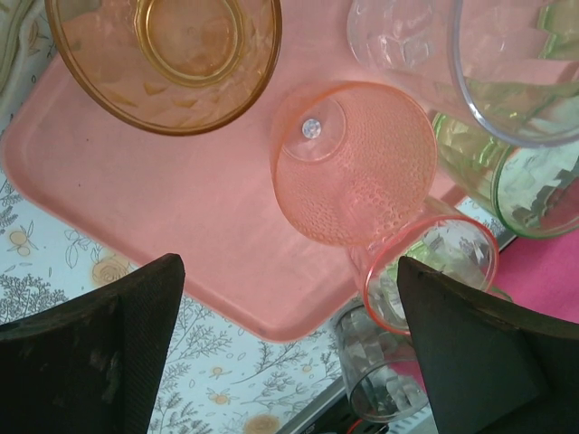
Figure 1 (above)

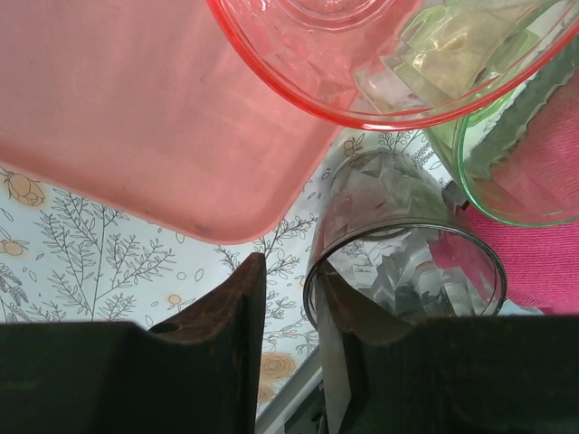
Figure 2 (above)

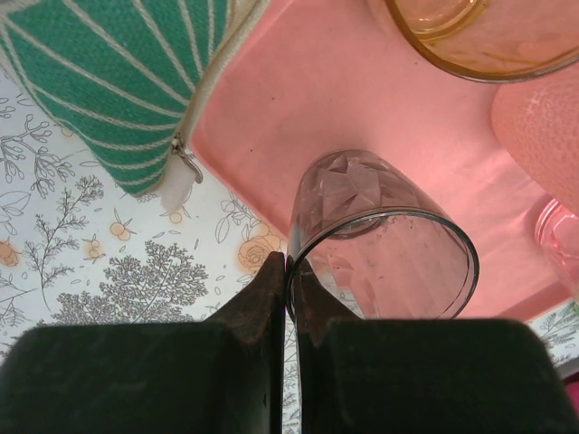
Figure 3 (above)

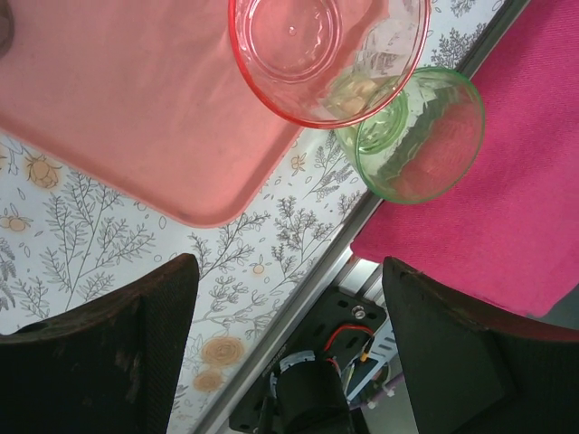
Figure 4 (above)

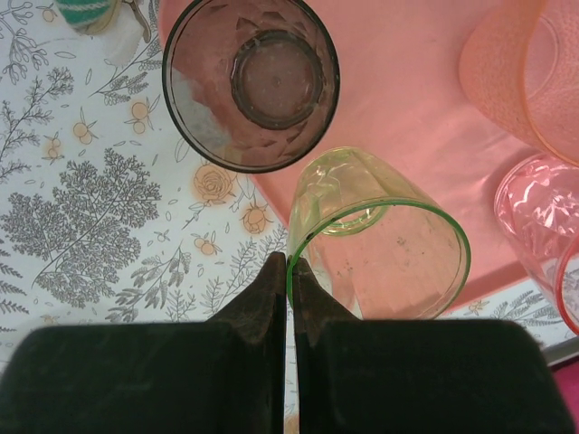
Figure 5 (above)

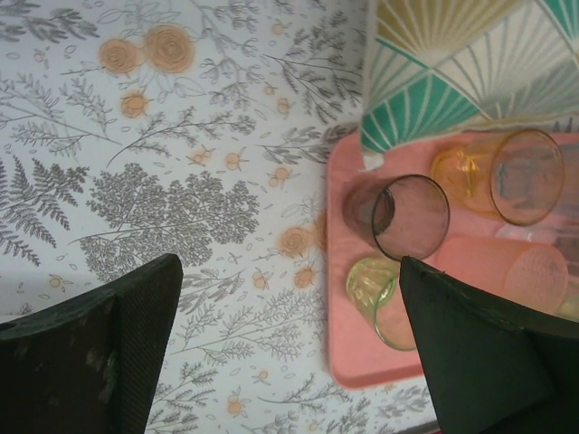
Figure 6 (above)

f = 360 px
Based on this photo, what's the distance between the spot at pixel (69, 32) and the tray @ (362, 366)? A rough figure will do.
approximately 41 cm

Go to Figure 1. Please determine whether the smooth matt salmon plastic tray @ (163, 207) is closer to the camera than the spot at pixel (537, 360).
no

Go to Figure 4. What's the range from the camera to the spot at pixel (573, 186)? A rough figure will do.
approximately 26 cm

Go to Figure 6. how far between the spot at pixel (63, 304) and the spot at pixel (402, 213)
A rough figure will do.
approximately 31 cm

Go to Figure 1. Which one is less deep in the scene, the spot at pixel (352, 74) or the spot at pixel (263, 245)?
the spot at pixel (352, 74)

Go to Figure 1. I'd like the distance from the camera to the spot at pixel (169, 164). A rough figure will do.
approximately 24 cm

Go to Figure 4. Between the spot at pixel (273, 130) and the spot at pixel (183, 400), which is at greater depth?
the spot at pixel (183, 400)

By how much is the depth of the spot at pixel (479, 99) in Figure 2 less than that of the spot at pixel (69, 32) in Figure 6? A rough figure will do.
20 cm

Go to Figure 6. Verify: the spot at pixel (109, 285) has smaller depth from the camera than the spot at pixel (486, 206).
yes

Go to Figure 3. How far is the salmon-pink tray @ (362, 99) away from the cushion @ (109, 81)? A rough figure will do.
approximately 14 cm

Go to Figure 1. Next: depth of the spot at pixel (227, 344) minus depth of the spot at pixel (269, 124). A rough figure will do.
approximately 9 cm

